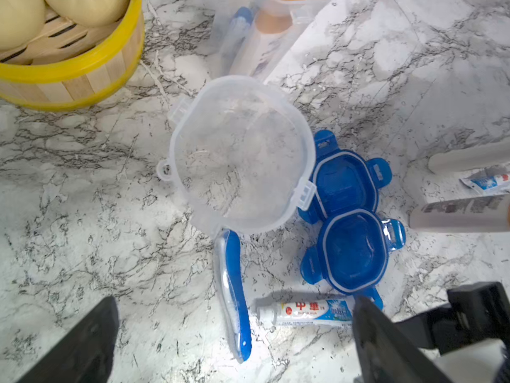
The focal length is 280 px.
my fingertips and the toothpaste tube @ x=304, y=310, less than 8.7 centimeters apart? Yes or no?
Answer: no
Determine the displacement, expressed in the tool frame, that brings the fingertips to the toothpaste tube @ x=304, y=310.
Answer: right 7.3 centimeters / down 16.2 centimeters / forward 11.3 centimeters
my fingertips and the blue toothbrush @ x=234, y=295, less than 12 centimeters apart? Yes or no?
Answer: no
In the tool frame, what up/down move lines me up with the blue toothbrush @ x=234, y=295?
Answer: down 12.2 centimeters
